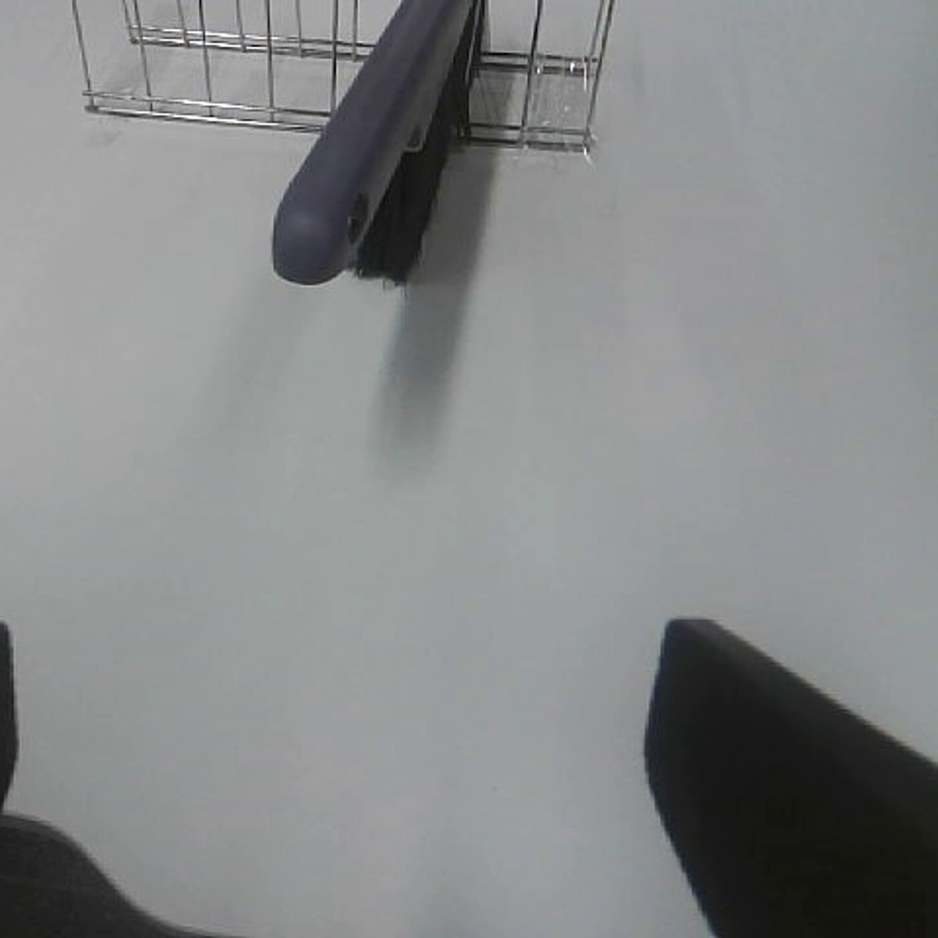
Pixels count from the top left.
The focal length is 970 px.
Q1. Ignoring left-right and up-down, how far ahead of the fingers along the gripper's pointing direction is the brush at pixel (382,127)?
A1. Approx. 275 mm.

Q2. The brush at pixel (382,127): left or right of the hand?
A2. right

